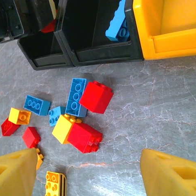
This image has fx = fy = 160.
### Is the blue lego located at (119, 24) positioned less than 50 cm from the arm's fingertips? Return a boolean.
True

